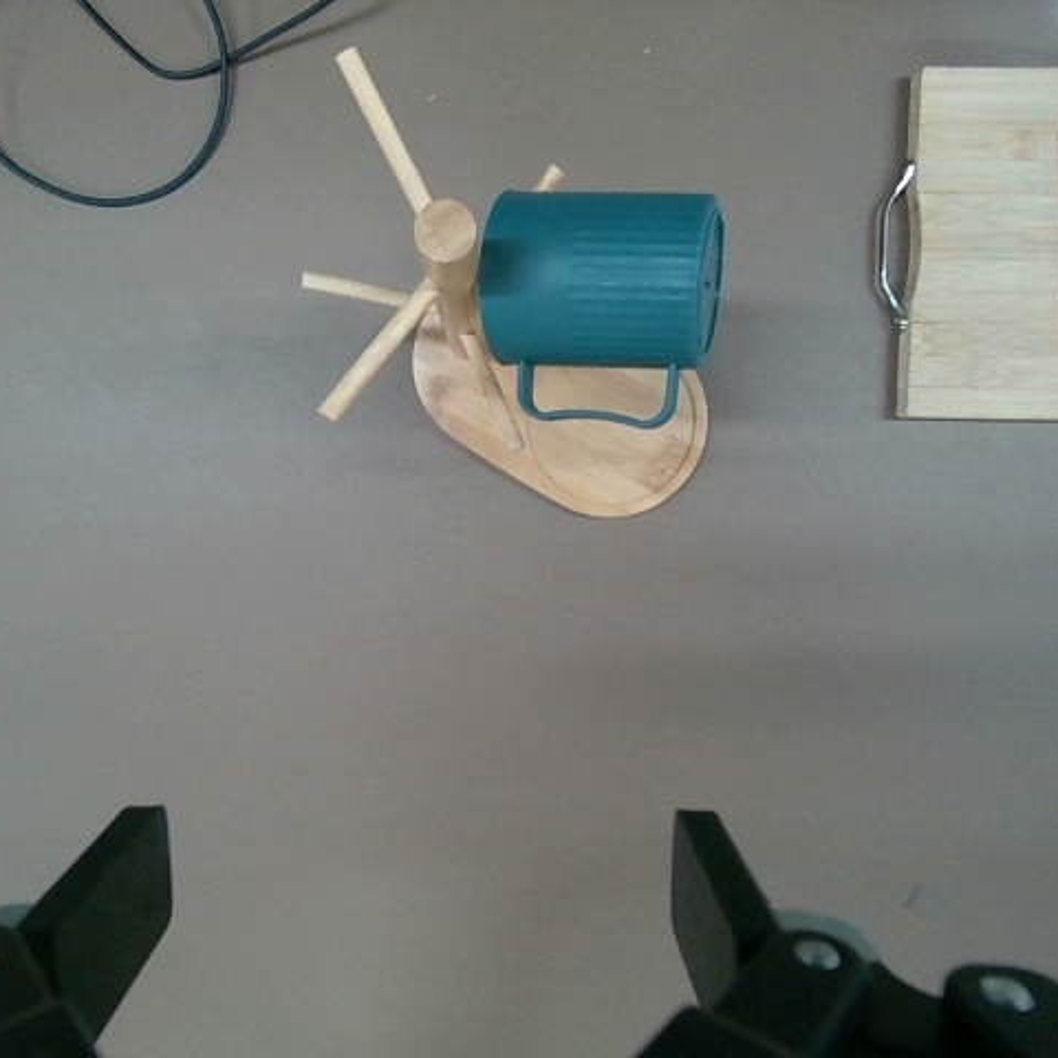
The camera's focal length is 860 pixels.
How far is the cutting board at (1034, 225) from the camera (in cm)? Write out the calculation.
Physical size ≈ 23.8 cm
Edges: (1034, 69), (1034, 417)
Apparent size = 417 − 69 = 348 px
Distance from the camera = focal length × physical size / apparent size = 860 × 23.8 / 348 = 58.8 cm
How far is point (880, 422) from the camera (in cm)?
61.7
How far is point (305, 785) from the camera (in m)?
0.64
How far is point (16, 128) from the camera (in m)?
0.61
